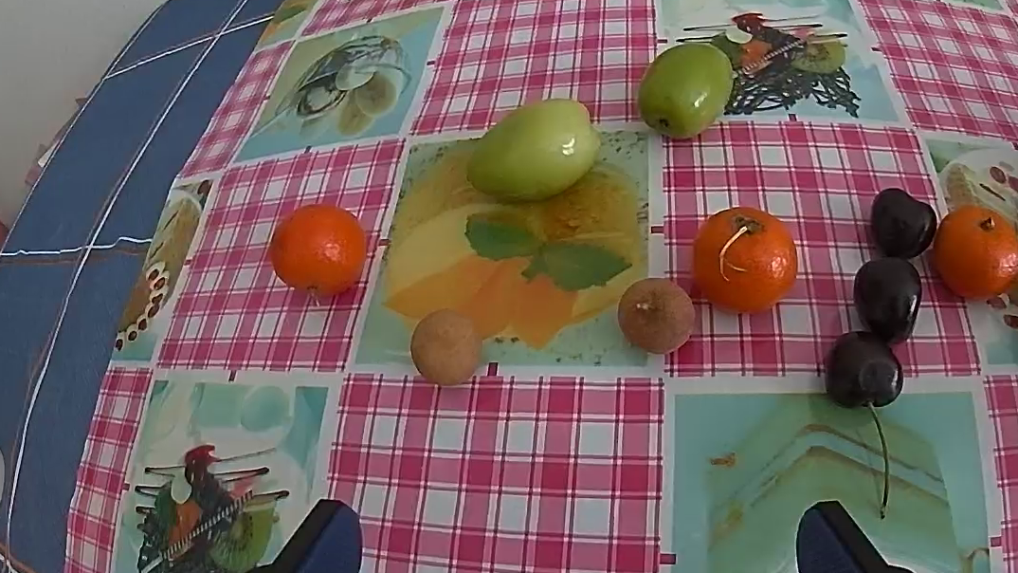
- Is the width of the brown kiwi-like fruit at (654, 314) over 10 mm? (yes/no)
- Yes.
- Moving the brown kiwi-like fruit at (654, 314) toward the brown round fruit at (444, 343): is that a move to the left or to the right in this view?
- Left.
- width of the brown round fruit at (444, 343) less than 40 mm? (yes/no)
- Yes.
